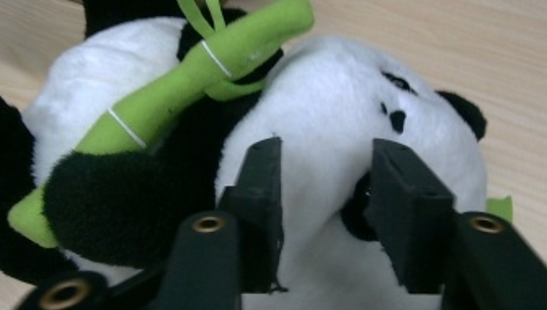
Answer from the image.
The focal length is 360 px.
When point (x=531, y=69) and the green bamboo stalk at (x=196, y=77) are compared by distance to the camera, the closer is the green bamboo stalk at (x=196, y=77).
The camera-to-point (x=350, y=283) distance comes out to 5.0 inches.
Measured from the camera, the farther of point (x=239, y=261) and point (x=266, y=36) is point (x=266, y=36).
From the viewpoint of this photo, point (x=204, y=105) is 5.8 inches away.
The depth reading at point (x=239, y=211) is 2.9 inches.
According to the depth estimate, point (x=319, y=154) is 4.9 inches from the camera.
